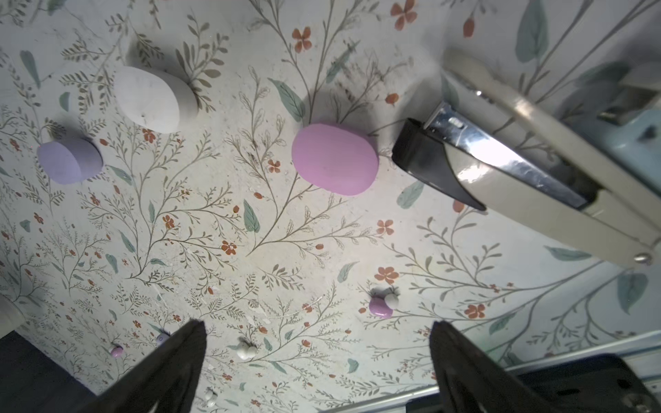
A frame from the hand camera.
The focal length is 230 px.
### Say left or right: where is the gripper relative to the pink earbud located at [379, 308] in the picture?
left

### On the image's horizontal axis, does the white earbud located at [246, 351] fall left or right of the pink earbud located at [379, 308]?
left

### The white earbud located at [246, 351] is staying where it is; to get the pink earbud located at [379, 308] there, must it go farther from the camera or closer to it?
farther

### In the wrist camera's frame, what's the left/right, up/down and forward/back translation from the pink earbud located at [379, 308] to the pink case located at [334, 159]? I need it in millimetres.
left 45, up 115, back 57

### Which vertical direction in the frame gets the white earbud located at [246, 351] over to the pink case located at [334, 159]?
up

